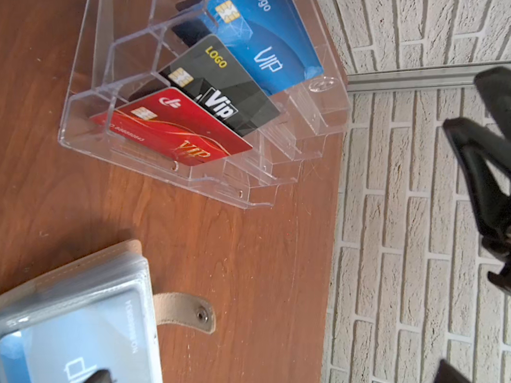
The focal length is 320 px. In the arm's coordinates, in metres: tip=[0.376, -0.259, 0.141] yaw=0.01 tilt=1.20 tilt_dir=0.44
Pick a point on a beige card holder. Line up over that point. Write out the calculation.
Beige card holder: pixel (101, 260)
Spot straight below the gripper: (49, 316)
Gap right in the picture ≈ 0.040 m
Gap up in the picture ≈ 0.010 m
Picture right, in the arm's axes = (cos(yaw), sin(yaw)) = (cos(0.01), sin(0.01)) = (1.000, 0.010)
Picture up, in the arm's axes = (-sin(yaw), cos(yaw)) = (-0.010, 1.000)
Move = gap right × picture right + gap up × picture up = 0.040 × (1.000, 0.010) + 0.010 × (-0.010, 1.000) = (0.040, 0.010) m
New position = tip + move = (0.376, -0.259) + (0.040, 0.010) = (0.416, -0.249) m
Distance to move = √(0.040² + 0.010²) = 0.041 m
Lined up to begin with (within 0.02 m)? 0.041 ≥ 0.02, so no
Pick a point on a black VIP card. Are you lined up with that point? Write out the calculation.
Black VIP card: pixel (221, 92)
Spot straight below the gripper: (49, 316)
Gap right in the picture ≈ 0.072 m
Gap up in the picture ≈ 0.096 m
Picture right, in the arm's axes = (cos(yaw), sin(yaw)) = (cos(0.01), sin(0.01)) = (1.000, 0.010)
Picture up, in the arm's axes = (-sin(yaw), cos(yaw)) = (-0.010, 1.000)
Move = gap right × picture right + gap up × picture up = 0.072 × (1.000, 0.010) + 0.096 × (-0.010, 1.000) = (0.071, 0.097) m
New position = tip + move = (0.376, -0.259) + (0.071, 0.097) = (0.447, -0.162) m
Distance to move = √(0.071² + 0.097²) = 0.120 m
Lined up (within 0.02 m)? 0.120 ≥ 0.02, so no
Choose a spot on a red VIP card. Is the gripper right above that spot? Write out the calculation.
Red VIP card: pixel (171, 130)
Spot straight below the gripper: (49, 316)
Gap right in the picture ≈ 0.068 m
Gap up in the picture ≈ 0.077 m
Picture right, in the arm's axes = (cos(yaw), sin(yaw)) = (cos(0.01), sin(0.01)) = (1.000, 0.010)
Picture up, in the arm's axes = (-sin(yaw), cos(yaw)) = (-0.010, 1.000)
Move = gap right × picture right + gap up × picture up = 0.068 × (1.000, 0.010) + 0.077 × (-0.010, 1.000) = (0.067, 0.078) m
New position = tip + move = (0.376, -0.259) + (0.067, 0.078) = (0.443, -0.181) m
Distance to move = √(0.067² + 0.078²) = 0.103 m
Lined up (within 0.02 m)? 0.103 ≥ 0.02, so no
